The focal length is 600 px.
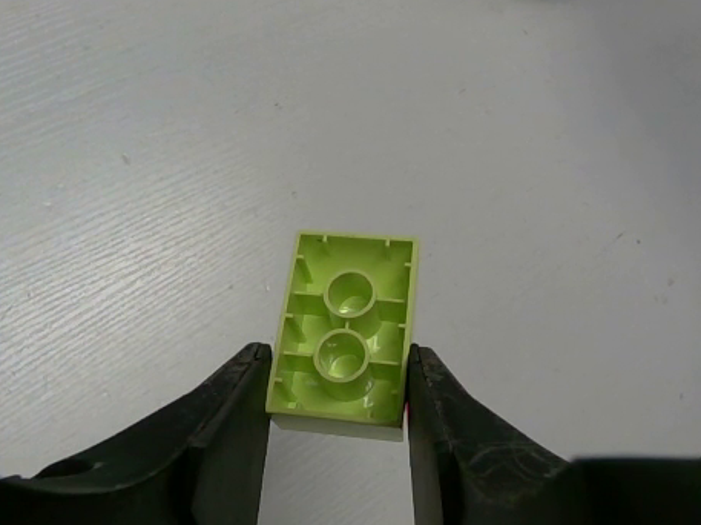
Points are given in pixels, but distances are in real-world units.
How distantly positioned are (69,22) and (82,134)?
6.3 cm

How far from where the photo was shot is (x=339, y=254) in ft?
0.505

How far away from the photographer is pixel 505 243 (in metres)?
0.385

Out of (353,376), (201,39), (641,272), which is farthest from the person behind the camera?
(641,272)

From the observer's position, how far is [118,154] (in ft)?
1.039

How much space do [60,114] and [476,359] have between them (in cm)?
26.5

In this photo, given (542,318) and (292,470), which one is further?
(542,318)

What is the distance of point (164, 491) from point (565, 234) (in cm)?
37.6

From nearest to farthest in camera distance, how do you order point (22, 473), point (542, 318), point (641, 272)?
point (22, 473), point (542, 318), point (641, 272)

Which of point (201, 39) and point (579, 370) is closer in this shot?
point (201, 39)

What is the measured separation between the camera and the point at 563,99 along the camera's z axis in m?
0.432

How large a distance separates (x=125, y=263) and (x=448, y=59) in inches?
9.66

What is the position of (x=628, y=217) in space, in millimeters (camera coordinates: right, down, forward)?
(198, -32, 426)

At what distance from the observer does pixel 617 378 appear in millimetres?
391

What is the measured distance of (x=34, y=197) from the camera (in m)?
0.298

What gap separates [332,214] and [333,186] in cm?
1.7

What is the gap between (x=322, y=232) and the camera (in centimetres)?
15.3

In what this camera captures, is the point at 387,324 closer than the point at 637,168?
Yes

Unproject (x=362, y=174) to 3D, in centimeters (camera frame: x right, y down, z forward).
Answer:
(0.8, -5.2, 36.2)

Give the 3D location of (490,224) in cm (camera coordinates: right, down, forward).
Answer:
(8.9, -2.4, 38.4)

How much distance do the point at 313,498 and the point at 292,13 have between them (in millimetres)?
281

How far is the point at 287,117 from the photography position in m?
0.355

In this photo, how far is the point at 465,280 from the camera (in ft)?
1.211
